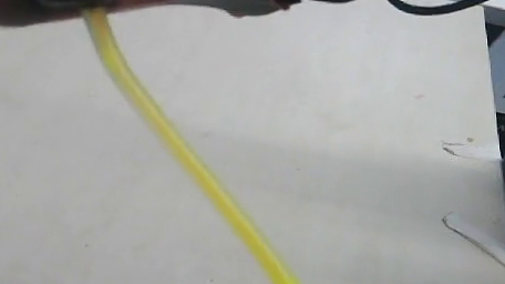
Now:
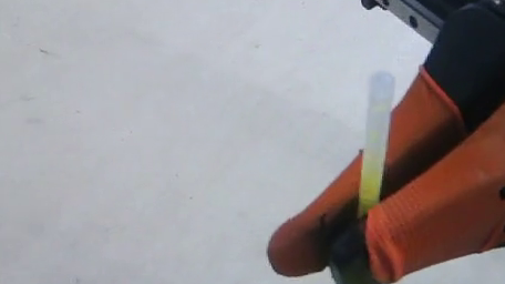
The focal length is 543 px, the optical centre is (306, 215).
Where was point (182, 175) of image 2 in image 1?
[73, 229]
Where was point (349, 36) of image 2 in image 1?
[213, 61]
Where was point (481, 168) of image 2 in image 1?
moved
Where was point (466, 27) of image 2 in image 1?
moved
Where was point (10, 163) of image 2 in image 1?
out of view
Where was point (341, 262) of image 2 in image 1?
moved
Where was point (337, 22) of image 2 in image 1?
[199, 52]
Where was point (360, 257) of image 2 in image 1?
moved
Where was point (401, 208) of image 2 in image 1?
moved
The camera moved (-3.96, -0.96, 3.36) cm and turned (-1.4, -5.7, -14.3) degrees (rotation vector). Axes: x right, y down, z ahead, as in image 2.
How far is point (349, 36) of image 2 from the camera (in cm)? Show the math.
In image 1: (213, 61)
Lens distortion: small
Without the rotation = (213, 61) rotated by (1.4, 5.7, 14.3) degrees = (309, 36)
Disparity in x = 309 − 349 = -40 px
Pixels from centre = 309 − 306 = 3 px
Depth = (focal length × move right − pixels from centre × move ahead) ÷ disparity = (543 × (-3.96) − 3 × 3.36) ÷ (-40) = (-2150.28 − 10.08) ÷ (-40) = -2160.36 ÷ (-40) = 54.0 cm
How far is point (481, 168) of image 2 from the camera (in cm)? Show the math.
In image 1: it moved, so can't triangulate
Depth ≈ 14.7 cm
